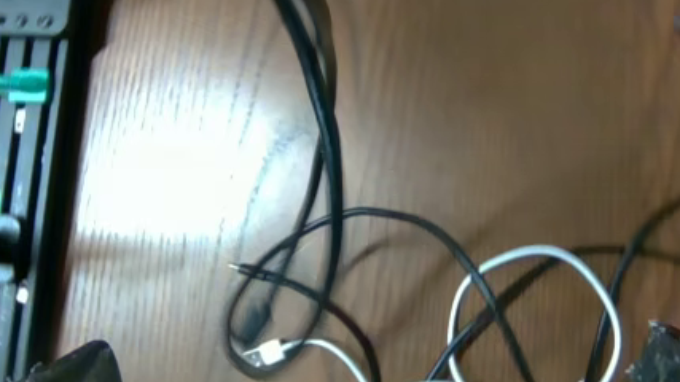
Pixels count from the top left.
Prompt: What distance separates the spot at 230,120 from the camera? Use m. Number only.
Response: 0.365

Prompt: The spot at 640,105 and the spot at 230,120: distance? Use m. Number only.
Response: 0.271

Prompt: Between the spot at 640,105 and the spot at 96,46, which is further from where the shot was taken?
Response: spot at 96,46

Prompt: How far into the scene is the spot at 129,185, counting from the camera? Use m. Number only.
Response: 0.373

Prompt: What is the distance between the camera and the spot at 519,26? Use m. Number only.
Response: 0.337

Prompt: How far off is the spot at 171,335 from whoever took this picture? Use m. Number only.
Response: 0.356

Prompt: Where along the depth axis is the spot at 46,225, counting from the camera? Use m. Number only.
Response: 0.364

